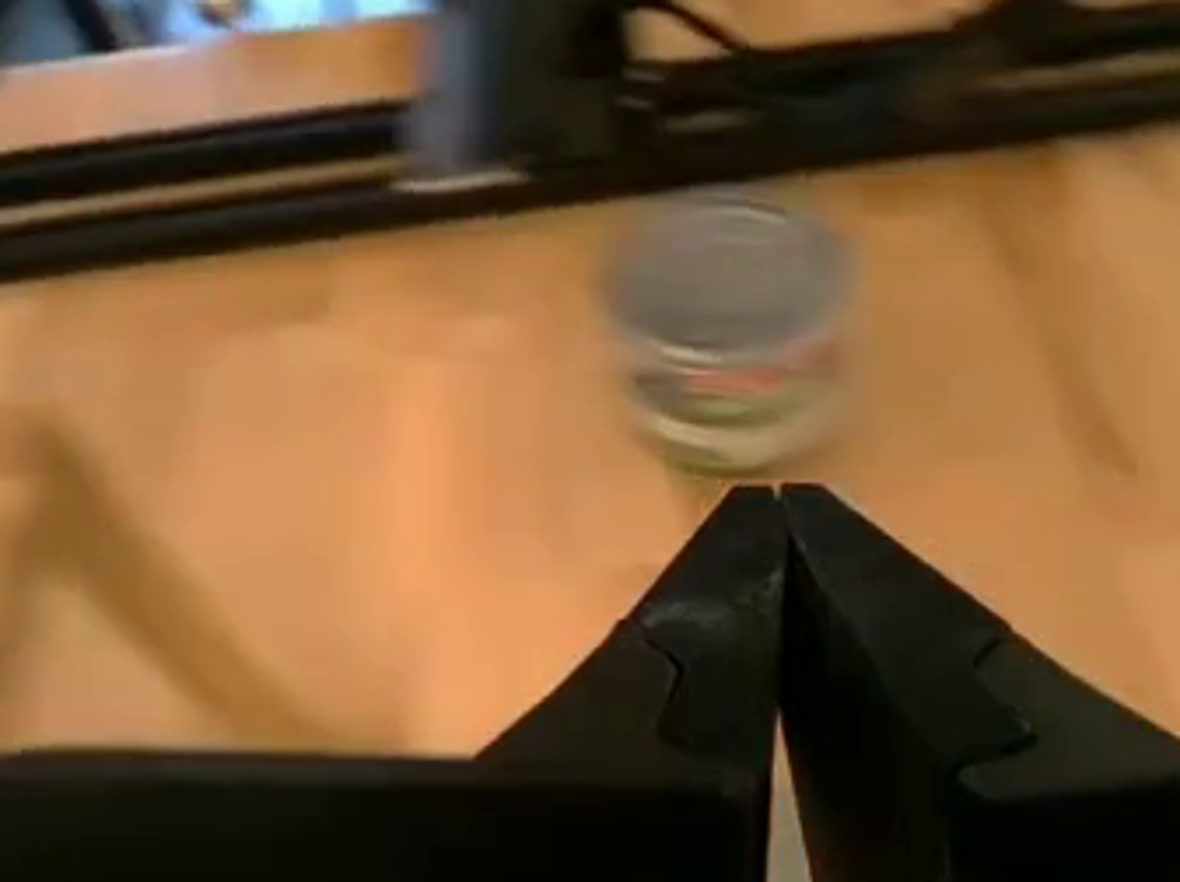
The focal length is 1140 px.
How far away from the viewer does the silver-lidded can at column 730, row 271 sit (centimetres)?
38.3 cm

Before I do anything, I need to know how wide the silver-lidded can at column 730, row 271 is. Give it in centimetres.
7.1 cm

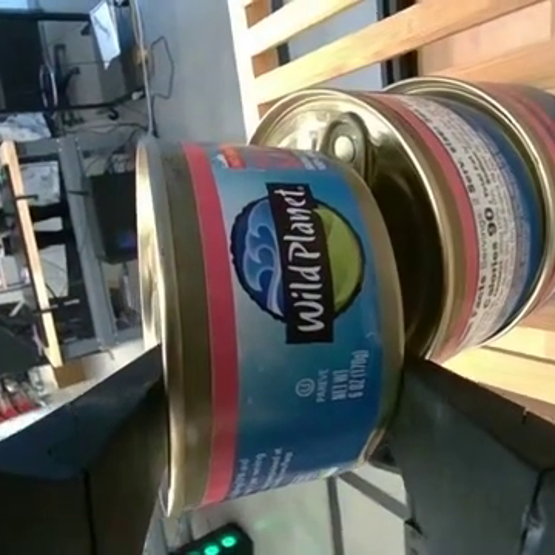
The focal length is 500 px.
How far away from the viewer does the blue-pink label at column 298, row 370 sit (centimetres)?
8.5 cm

